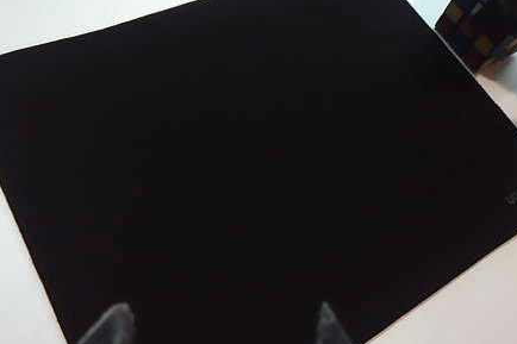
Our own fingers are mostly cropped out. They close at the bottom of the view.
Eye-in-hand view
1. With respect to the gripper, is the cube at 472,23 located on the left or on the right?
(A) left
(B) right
B
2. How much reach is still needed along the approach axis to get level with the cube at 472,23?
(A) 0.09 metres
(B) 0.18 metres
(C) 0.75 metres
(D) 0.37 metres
D
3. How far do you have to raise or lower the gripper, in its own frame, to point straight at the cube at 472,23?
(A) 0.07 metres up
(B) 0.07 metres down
B
